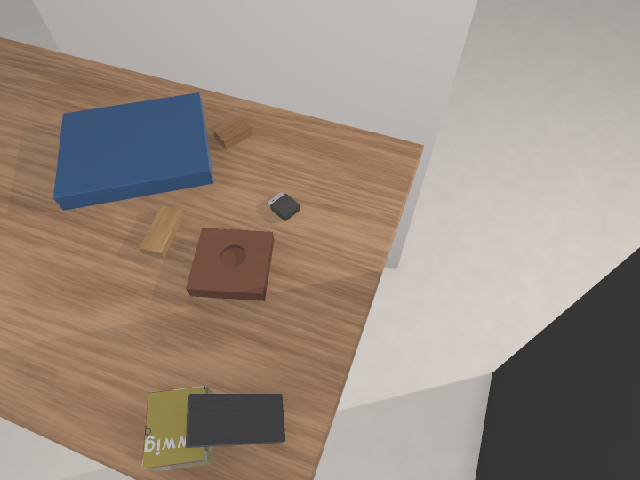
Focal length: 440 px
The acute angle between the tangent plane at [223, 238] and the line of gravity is 90 deg.
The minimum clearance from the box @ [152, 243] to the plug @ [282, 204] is 11 cm.
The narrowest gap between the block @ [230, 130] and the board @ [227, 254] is 15 cm.
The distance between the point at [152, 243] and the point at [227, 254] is 9 cm.
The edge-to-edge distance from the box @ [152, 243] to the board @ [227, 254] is 4 cm.
